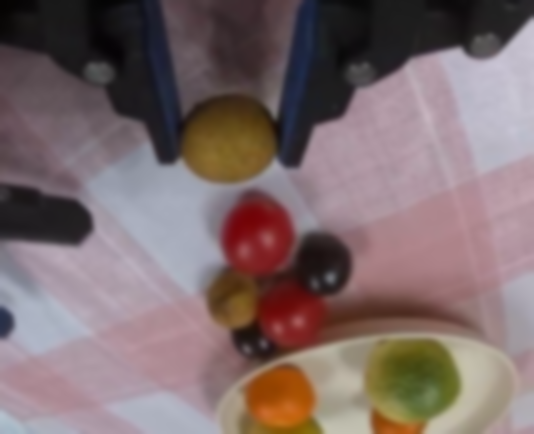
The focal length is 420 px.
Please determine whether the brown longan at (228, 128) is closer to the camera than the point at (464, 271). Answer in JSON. {"answer": true}
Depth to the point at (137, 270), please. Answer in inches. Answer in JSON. {"answer_in": 7.7}
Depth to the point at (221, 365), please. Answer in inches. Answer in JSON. {"answer_in": 9.5}
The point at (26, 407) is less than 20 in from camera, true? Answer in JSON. {"answer": true}
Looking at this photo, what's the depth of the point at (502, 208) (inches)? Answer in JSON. {"answer_in": 6.5}
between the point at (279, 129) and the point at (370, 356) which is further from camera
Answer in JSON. {"answer": "point at (370, 356)"}
